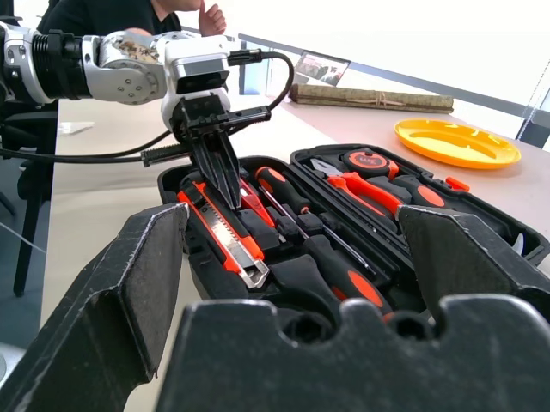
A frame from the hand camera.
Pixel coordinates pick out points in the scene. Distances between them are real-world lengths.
Let me check the distance from pixel 210,38 to pixel 418,107.
=> ~63.7 cm
Given pixel 155,161 and pixel 324,150, return the one farther from the camera.
=> pixel 324,150
Roughly how far is pixel 342,262 from pixel 324,150 in the actual scene?
=> ~21.3 cm
what's the real distance pixel 155,161 to pixel 301,244
=> ~14.8 cm
Need depth of pixel 301,244 from the camera.
=> ~27.5 cm
Relative to pixel 342,262, how far back does pixel 418,107 sit?
=> ~51.9 cm
